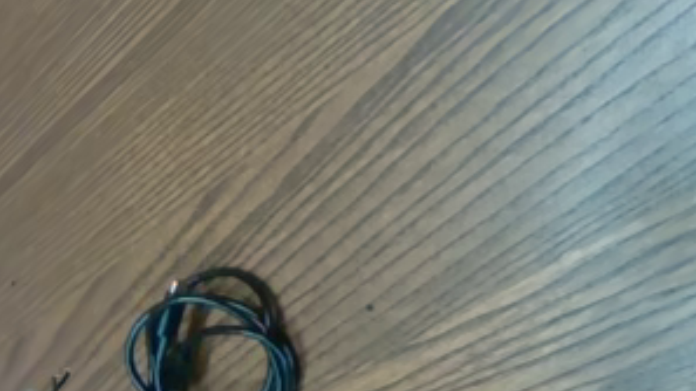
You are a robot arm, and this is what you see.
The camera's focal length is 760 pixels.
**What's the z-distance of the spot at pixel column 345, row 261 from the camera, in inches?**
approx. 14.5 in

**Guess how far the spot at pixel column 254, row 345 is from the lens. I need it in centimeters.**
approx. 40.1 cm

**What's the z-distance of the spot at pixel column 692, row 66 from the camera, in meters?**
approx. 0.283 m

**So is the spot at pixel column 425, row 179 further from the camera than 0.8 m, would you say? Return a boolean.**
false

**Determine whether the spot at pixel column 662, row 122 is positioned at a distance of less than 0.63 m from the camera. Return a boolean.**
true

